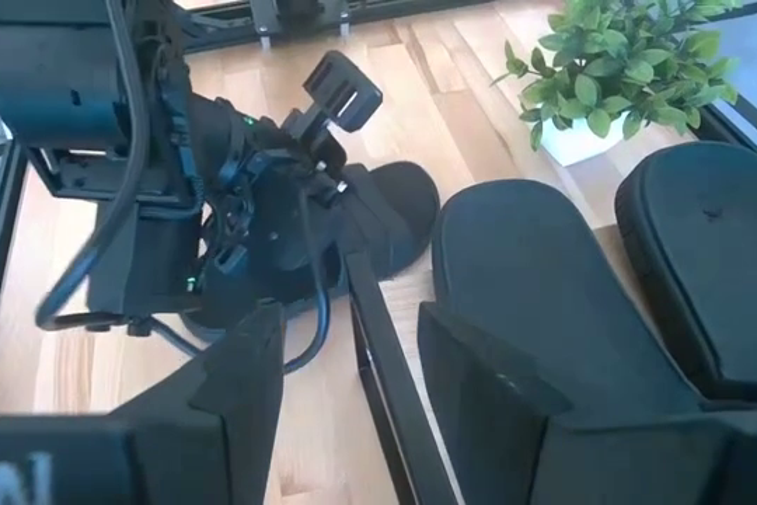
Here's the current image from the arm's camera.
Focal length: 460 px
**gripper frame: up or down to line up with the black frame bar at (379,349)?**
down

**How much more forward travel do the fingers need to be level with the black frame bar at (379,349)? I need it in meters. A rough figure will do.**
approximately 0.07 meters

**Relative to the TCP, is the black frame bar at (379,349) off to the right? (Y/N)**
Y

